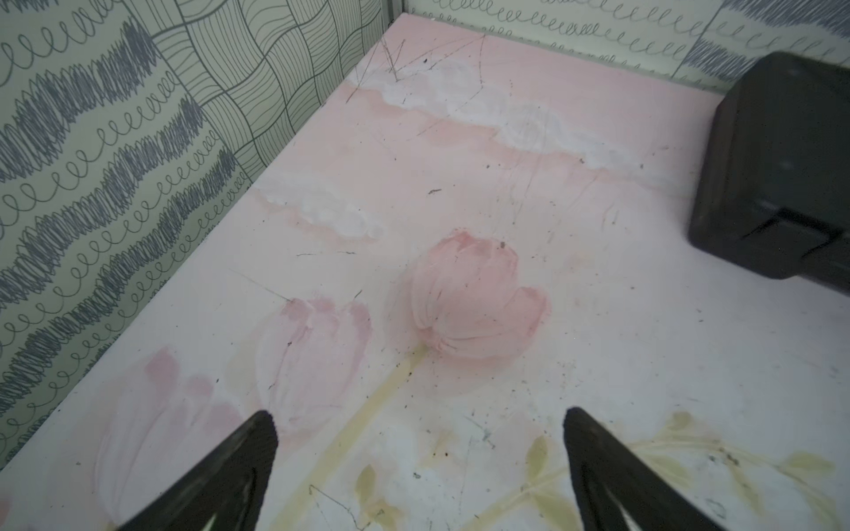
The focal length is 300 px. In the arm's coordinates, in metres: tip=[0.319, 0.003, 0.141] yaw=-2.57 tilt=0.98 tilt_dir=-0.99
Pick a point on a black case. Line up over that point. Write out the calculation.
Black case: pixel (771, 213)
Going straight down, the gripper lands at: (422, 433)
Offset right in the image ≈ 0.236 m
Offset up in the image ≈ 0.121 m
Image right, in the arm's axes = (cos(yaw), sin(yaw)) = (cos(-2.57), sin(-2.57)) = (-0.841, -0.541)
Image up, in the arm's axes = (-sin(yaw), cos(yaw)) = (0.541, -0.841)
Move = offset right * image right + offset up * image up = 0.236 * (-0.841, -0.541) + 0.121 * (0.541, -0.841) = (-0.133, -0.229) m
Target = tip + move = (0.319, 0.003) + (-0.133, -0.229) = (0.186, -0.226) m
Distance to move = sqrt((-0.133)^2 + (-0.229)^2) = 0.265 m
Lined up before the move (within 0.02 m)? 0.265 >= 0.02, so no
